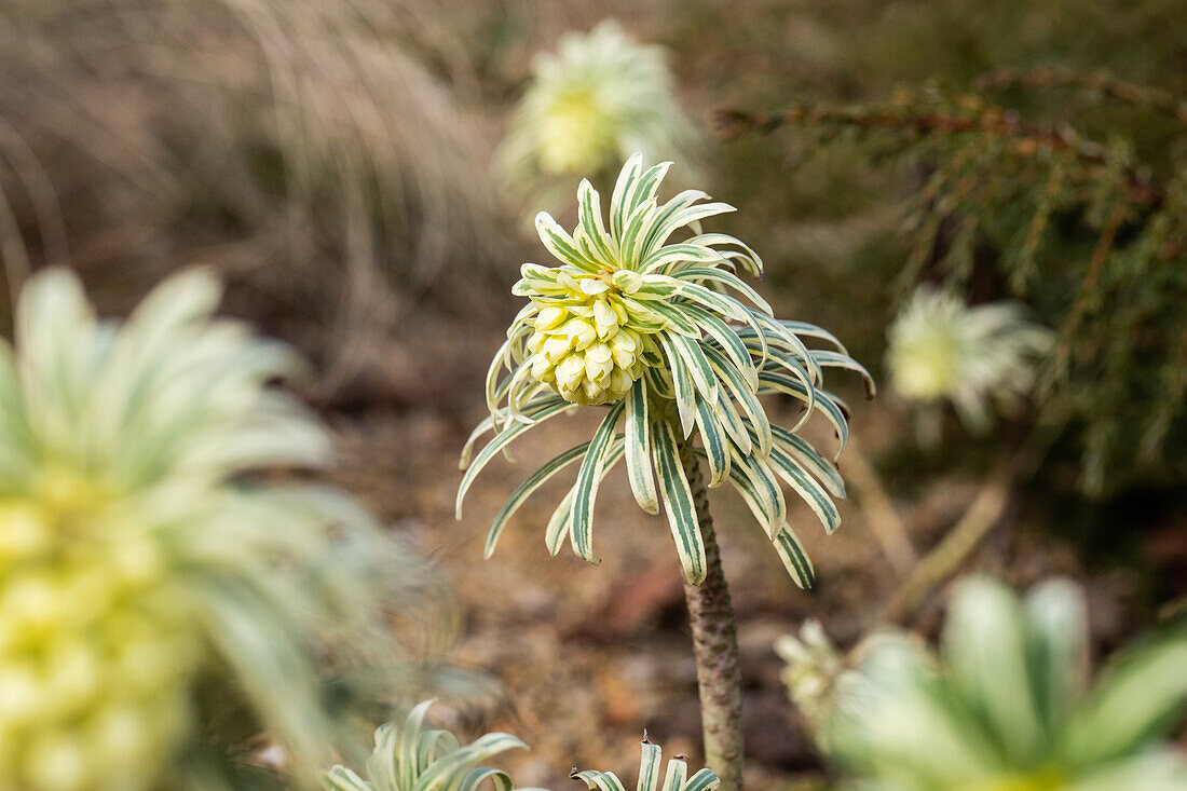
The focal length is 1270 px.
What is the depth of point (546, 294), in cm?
45.4
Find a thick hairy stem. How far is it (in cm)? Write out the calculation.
Position in the image: (715, 648)
Opposite edges: (692, 455), (731, 790)
Size in pixels = √((731 − 692)² + (790 − 455)²) = 337 px
True size ≈ 13.0 cm
Depth = focal length × true size / size in pixels = 1270 × 13.0 / 337 = 49.0 cm
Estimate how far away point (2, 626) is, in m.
0.320
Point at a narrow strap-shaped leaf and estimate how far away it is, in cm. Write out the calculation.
Position in the image: (679, 504)
Opposite edges: (660, 421), (698, 583)
Size in pixels = √((698 − 660)² + (583 − 421)²) = 166 px
True size ≈ 5.9 cm
Depth = focal length × true size / size in pixels = 1270 × 5.9 / 166 = 45.1 cm
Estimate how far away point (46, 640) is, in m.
0.323
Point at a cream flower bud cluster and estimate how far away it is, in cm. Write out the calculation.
Position in the image: (586, 338)
Opposite edges: (580, 272), (594, 403)
Size in pixels = √((594 − 580)² + (403 − 272)²) = 132 px
True size ≈ 4.6 cm
Depth = focal length × true size / size in pixels = 1270 × 4.6 / 132 = 44.3 cm
